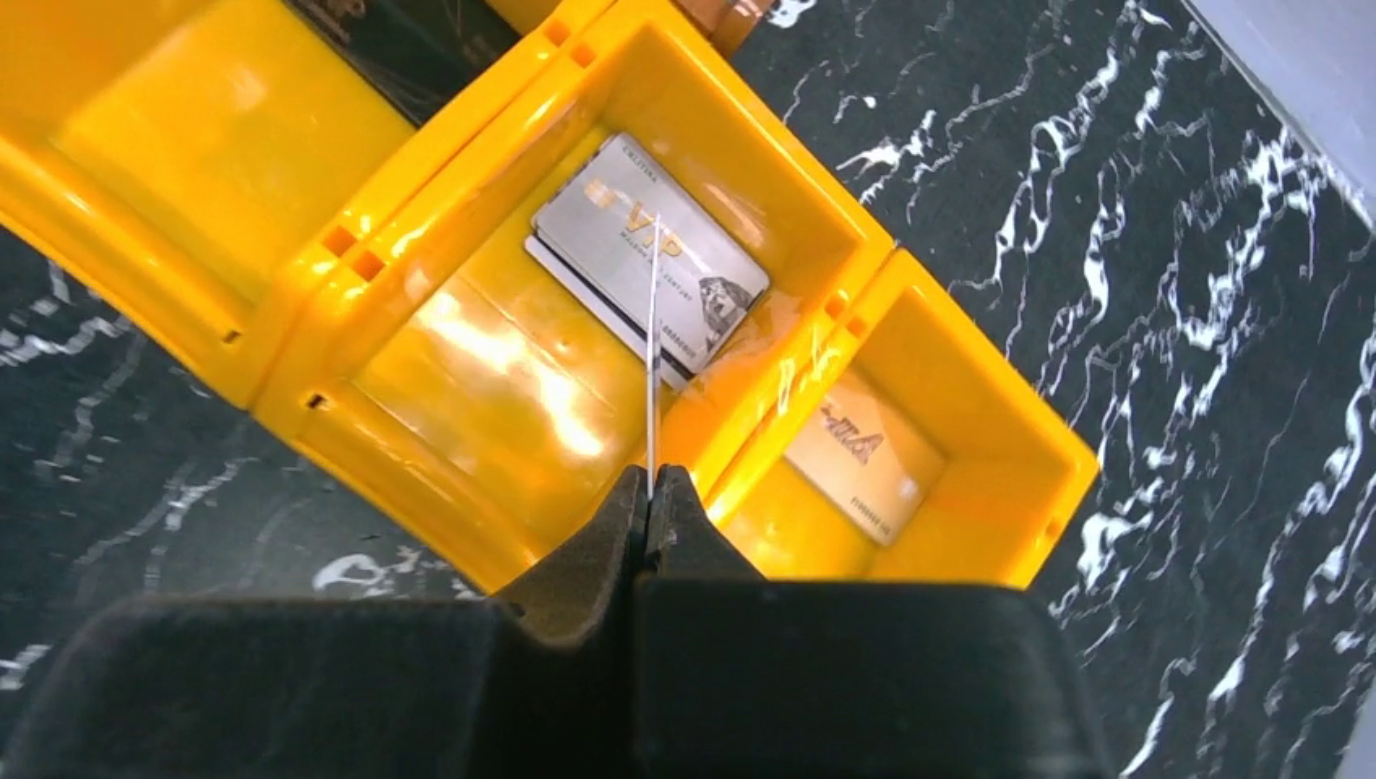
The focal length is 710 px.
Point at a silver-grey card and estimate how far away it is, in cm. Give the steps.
Location: (593, 236)
Edge pixels: (608, 301), (701, 208)
Apparent size = √((701 − 608)² + (301 − 208)²) = 132 px
Real size ≈ 5.5 cm
Depth = focal length × real size ÷ apparent size = 710 × 5.5 ÷ 132 = 29.6 cm
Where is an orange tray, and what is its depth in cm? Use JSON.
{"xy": [552, 81], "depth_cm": 20.4}
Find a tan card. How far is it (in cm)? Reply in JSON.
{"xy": [860, 447], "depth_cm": 31.4}
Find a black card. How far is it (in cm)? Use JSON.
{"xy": [390, 41], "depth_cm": 25.9}
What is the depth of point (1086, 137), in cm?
37.3
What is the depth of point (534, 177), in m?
0.258
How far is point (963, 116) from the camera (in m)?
0.347
